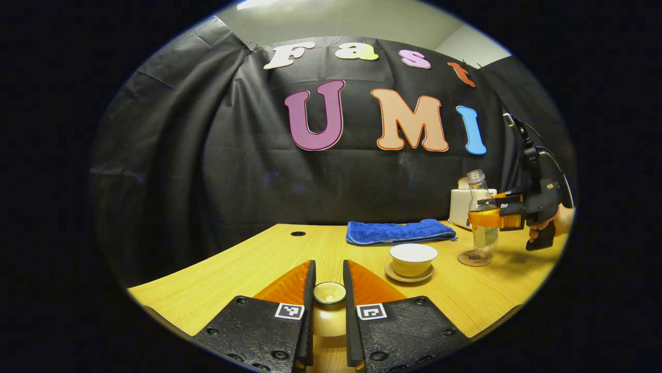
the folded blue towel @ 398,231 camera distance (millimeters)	421
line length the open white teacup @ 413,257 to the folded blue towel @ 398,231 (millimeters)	203
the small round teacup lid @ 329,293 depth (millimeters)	104
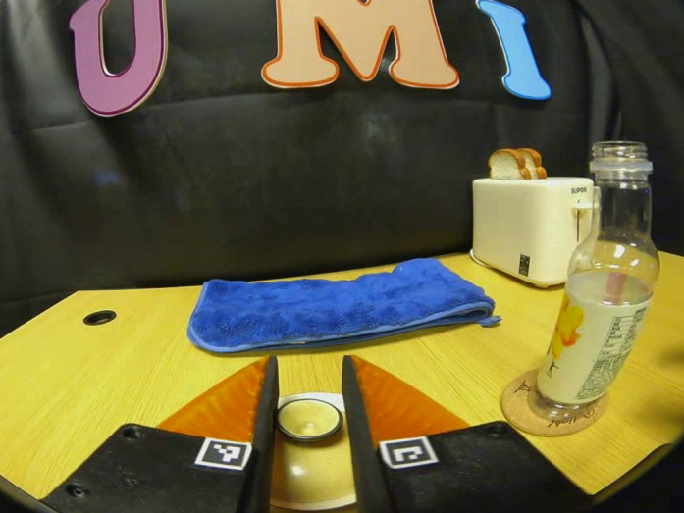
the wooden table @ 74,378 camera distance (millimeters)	204
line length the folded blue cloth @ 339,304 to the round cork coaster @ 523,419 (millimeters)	219
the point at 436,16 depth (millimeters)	381
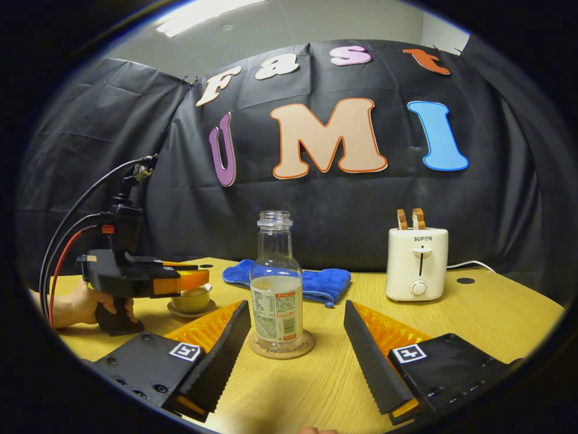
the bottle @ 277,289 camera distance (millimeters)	208
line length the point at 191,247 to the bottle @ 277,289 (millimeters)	846
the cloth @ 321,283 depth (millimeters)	442
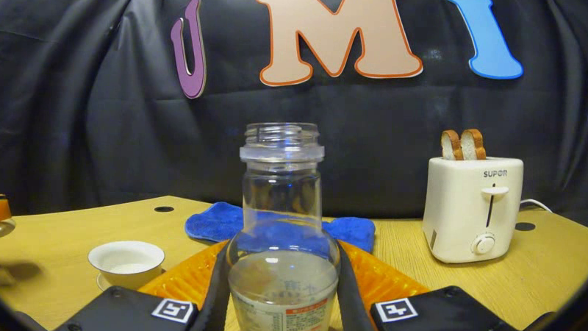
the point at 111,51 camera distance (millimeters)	723
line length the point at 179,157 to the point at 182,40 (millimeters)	440
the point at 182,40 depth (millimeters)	596
